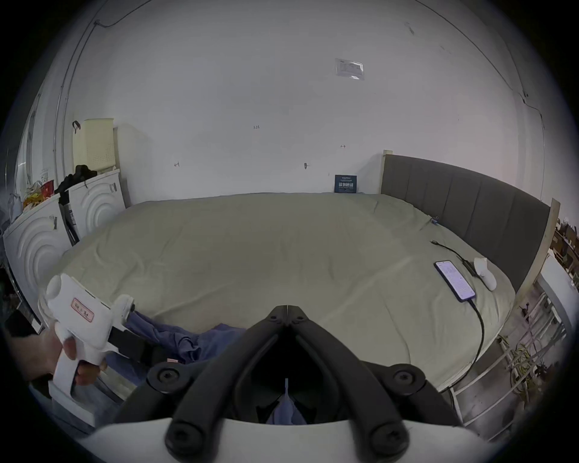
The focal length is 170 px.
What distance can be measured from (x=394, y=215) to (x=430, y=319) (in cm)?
56.6

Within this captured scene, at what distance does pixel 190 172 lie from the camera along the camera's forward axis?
111.1 centimetres

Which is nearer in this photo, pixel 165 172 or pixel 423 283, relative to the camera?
pixel 423 283

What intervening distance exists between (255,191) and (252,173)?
0.13 metres

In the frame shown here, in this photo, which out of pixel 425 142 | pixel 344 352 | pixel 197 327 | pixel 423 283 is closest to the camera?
pixel 344 352

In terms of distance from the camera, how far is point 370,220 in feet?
2.22

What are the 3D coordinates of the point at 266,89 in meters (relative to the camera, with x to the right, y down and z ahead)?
(-0.156, -0.973, 0.898)

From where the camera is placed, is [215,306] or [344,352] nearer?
[344,352]

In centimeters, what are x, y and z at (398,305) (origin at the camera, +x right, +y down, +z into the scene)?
(23.3, 15.8, 29.7)

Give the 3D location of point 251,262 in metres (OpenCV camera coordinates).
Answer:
(-0.100, 0.080, 0.440)

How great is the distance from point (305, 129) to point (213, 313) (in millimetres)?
1176

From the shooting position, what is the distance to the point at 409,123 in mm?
999

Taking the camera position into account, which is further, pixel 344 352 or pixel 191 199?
pixel 191 199

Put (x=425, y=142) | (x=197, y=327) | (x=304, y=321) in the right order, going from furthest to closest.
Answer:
(x=425, y=142)
(x=197, y=327)
(x=304, y=321)

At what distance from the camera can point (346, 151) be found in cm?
111.8

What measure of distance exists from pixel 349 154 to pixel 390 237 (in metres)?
0.84

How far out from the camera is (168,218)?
739 mm

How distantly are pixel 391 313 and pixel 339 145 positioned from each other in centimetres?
114.0

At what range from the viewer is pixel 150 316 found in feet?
0.81

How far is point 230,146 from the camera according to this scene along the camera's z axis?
3.481 feet

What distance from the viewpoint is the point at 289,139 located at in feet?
3.50

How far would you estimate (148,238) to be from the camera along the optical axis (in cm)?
53.5

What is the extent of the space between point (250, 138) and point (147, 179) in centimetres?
96.6
